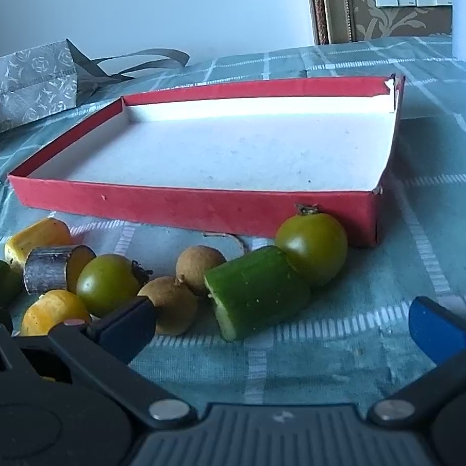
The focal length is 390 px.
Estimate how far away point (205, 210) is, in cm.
22.5
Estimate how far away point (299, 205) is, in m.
0.192
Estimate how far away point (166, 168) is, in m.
0.313
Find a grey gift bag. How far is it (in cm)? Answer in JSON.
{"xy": [27, 85], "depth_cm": 52.0}
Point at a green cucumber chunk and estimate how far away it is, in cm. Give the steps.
Location: (256, 290)
Edges: (214, 309), (298, 273)
Size in pixels = √((298 − 214)² + (309 − 273)²) = 91 px
Real size ≈ 3.8 cm
Distance from the camera = focal length × real size ÷ size in pixels = 390 × 3.8 ÷ 91 = 16.3 cm
